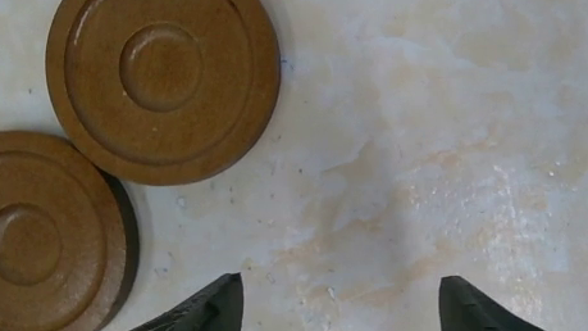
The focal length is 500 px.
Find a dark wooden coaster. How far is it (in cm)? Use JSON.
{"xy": [164, 51], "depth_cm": 22.9}
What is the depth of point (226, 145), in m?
0.229
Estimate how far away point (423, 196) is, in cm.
23.2
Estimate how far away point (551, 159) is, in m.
0.226
